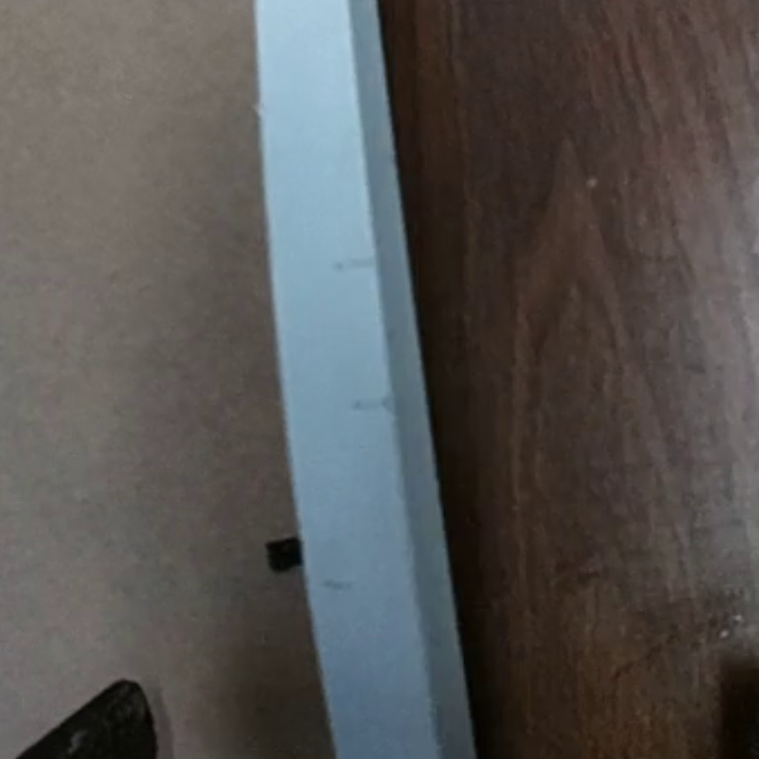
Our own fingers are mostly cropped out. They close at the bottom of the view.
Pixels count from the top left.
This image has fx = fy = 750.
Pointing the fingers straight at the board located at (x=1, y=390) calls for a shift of 9.1 centimeters left and 2.4 centimeters up.
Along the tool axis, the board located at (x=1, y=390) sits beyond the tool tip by 5.3 centimeters.
